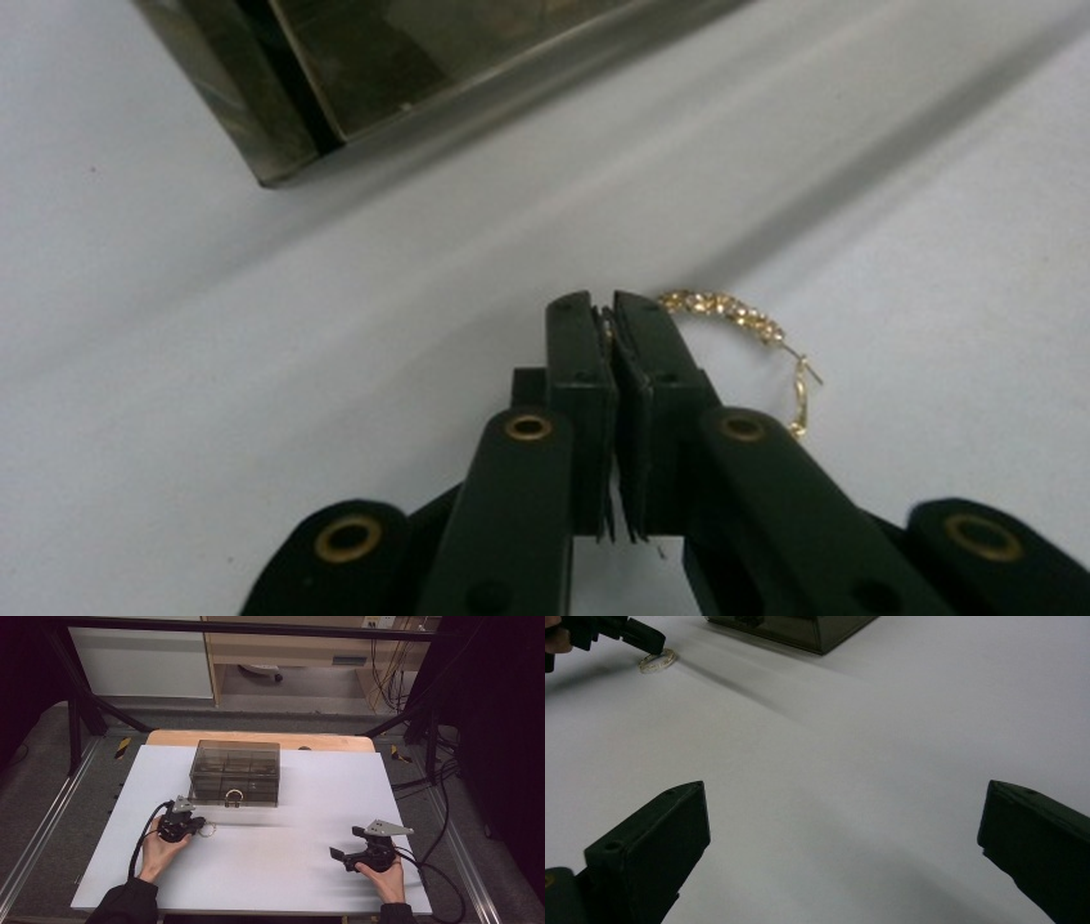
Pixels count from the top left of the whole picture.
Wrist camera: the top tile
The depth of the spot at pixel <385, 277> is 5.1 in.
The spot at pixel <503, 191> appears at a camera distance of 5.5 in.
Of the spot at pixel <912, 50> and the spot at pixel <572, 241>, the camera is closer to the spot at pixel <572, 241>.
